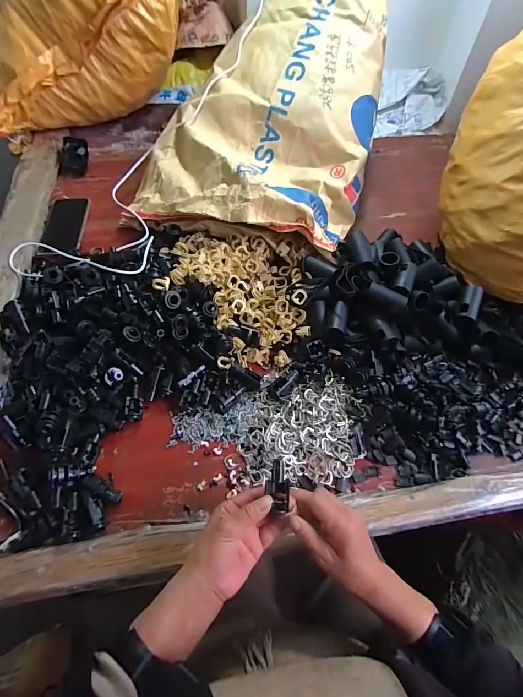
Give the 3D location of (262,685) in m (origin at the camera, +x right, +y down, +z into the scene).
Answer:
(0.001, 0.238, 0.251)

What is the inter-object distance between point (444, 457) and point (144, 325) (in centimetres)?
46.7

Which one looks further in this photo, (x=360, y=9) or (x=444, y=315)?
(x=360, y=9)

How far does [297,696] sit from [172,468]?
0.959 ft

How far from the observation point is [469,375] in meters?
0.56

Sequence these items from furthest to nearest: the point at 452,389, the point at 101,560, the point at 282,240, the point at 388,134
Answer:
the point at 388,134
the point at 282,240
the point at 452,389
the point at 101,560

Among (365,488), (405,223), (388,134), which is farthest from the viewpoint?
(388,134)

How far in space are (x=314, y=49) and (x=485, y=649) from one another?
3.039 feet

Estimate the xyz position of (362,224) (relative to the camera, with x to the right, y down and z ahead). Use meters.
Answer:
(0.222, -0.272, 0.780)

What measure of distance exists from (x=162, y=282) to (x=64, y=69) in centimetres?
63.2

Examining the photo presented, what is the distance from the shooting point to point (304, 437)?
50.2 cm

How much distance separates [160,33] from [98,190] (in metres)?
0.35

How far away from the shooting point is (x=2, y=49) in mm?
764

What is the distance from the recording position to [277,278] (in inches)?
25.47

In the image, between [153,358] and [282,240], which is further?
[282,240]

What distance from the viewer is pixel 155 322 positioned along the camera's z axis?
1.733 ft

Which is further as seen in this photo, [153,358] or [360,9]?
[360,9]

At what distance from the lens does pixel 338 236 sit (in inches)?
26.59

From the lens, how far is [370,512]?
0.45 m

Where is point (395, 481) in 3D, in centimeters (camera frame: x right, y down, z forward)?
(18.2, 18.1, 48.1)

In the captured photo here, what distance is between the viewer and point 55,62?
779mm

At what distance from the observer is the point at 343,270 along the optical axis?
573 mm

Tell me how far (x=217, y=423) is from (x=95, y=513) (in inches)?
7.26
